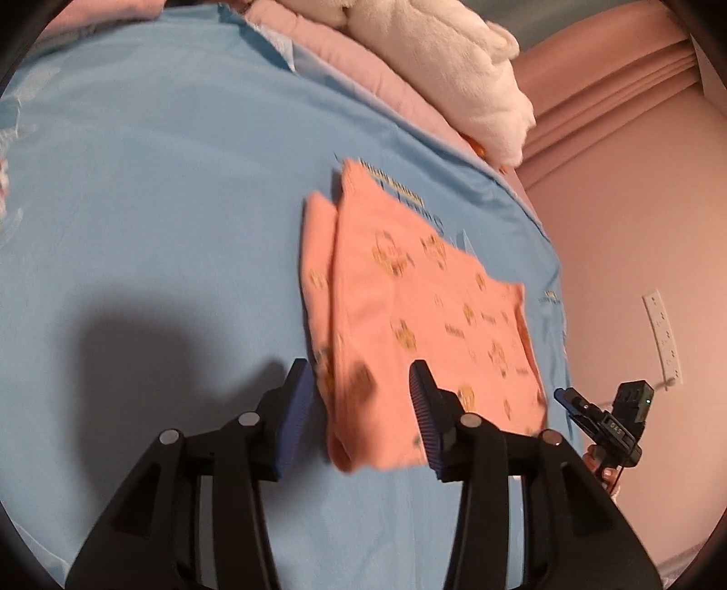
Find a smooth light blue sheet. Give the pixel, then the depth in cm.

(159, 204), 13.3 centimetres

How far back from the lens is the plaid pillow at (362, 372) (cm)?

I can't see the plaid pillow here.

